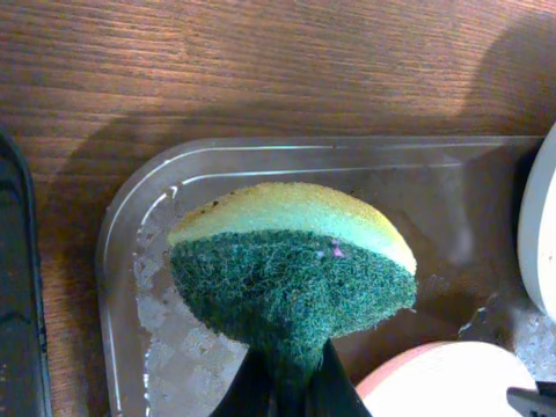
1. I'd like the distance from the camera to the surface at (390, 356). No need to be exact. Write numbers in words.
two hundred sixteen millimetres
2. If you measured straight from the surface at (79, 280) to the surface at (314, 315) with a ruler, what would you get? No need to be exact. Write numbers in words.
one hundred thirteen millimetres
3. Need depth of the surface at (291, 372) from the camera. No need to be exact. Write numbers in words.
sixty-nine millimetres
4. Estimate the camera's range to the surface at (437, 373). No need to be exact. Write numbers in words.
two hundred twenty millimetres
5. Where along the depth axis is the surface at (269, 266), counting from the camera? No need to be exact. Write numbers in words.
seventy-eight millimetres
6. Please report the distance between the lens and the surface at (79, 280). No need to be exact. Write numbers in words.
one hundred fifty-one millimetres
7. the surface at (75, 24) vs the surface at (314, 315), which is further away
the surface at (75, 24)
